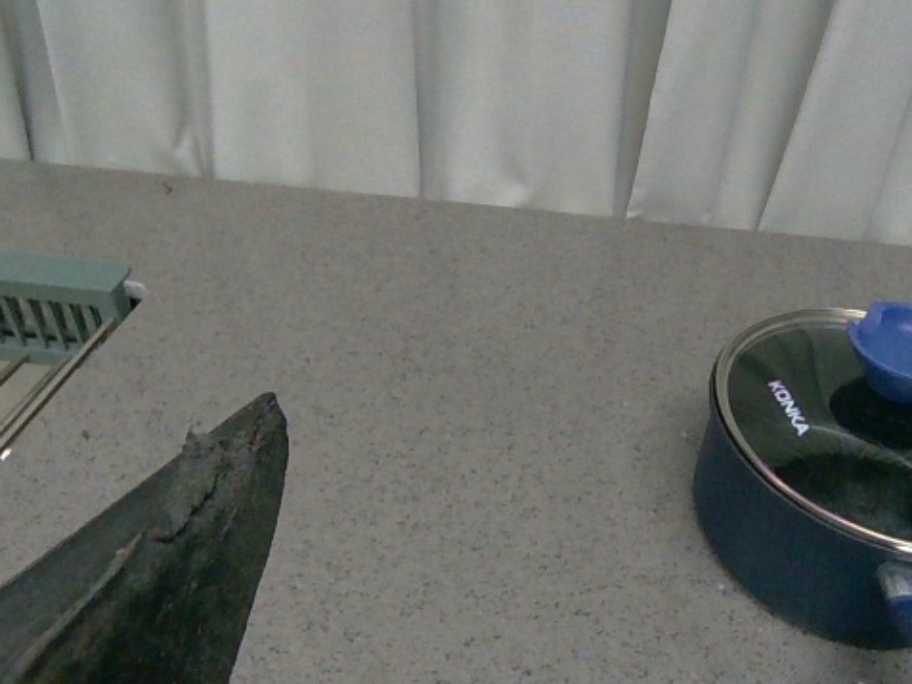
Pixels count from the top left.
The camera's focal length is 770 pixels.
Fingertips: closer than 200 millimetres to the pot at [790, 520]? no
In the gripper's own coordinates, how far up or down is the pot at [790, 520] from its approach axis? down: 197 millimetres
